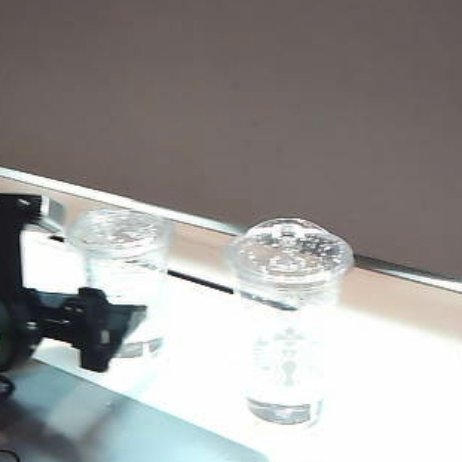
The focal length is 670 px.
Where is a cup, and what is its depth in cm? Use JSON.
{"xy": [290, 263], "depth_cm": 48.6}
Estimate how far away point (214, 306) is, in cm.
72.7
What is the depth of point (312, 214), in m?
0.819
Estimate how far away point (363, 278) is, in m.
0.787
